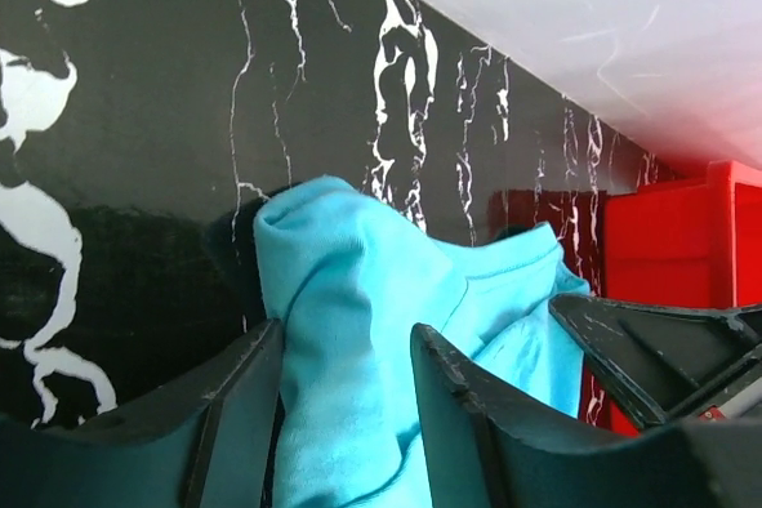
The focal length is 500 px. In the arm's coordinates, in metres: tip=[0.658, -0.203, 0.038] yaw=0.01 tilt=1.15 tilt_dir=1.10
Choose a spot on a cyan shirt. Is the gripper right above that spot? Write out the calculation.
Cyan shirt: pixel (350, 255)
Going straight down, the gripper lands at: (342, 337)
Gap right in the picture ≈ 0.000 m
Gap up in the picture ≈ 0.025 m
Picture right, in the arm's axes = (cos(yaw), sin(yaw)) = (cos(0.01), sin(0.01)) = (1.000, 0.010)
Picture up, in the arm's axes = (-sin(yaw), cos(yaw)) = (-0.010, 1.000)
Move = gap right × picture right + gap up × picture up = 0.000 × (1.000, 0.010) + 0.025 × (-0.010, 1.000) = (0.000, 0.025) m
New position = tip + move = (0.658, -0.203) + (0.000, 0.025) = (0.658, -0.178) m
Length of the move = √(0.000² + 0.025²) = 0.025 m
Lined up (within 0.02 m)? 0.025 ≥ 0.02, so no
